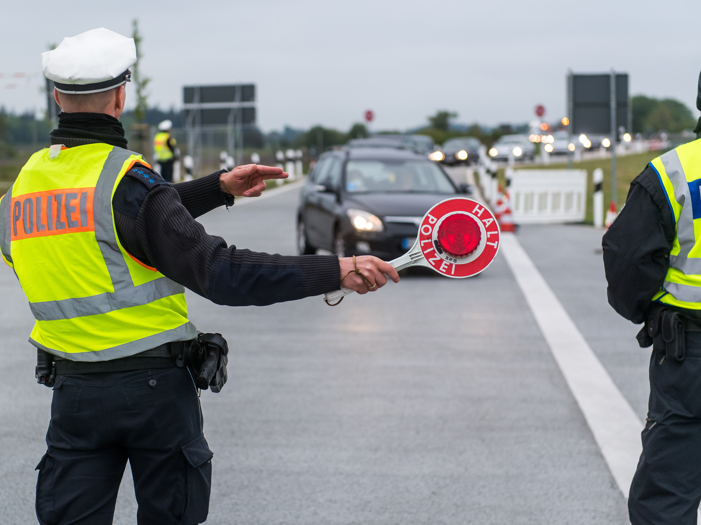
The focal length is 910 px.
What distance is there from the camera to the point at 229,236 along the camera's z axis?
15.9 m

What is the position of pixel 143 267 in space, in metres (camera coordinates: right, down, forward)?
(-0.58, 0.01, 2.57)

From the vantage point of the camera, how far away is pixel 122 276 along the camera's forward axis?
2.54 m

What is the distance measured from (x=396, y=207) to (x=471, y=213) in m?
8.76

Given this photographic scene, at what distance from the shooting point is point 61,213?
2537 mm

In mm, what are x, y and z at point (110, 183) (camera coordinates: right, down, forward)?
(-655, -215, 2506)

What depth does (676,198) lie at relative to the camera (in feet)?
9.66

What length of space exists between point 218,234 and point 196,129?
19171 millimetres

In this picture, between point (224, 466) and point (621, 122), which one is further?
point (621, 122)

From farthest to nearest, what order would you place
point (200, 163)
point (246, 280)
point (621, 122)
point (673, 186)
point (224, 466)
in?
1. point (200, 163)
2. point (621, 122)
3. point (224, 466)
4. point (673, 186)
5. point (246, 280)

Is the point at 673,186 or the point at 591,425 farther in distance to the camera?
the point at 591,425

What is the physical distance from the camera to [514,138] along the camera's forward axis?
56505 mm

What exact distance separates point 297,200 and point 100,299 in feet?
79.3

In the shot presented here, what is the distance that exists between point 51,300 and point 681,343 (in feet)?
6.43

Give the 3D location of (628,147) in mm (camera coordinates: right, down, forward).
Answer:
(20696, -8547, 67880)

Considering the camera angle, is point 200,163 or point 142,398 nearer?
point 142,398

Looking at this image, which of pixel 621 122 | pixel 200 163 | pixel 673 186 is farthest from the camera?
pixel 200 163

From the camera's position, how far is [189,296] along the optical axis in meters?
10.0

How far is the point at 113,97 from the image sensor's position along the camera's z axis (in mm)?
2610

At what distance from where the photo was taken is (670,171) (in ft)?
9.70

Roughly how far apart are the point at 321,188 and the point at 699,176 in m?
9.45

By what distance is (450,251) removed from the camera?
2.55m

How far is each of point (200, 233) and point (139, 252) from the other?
19cm
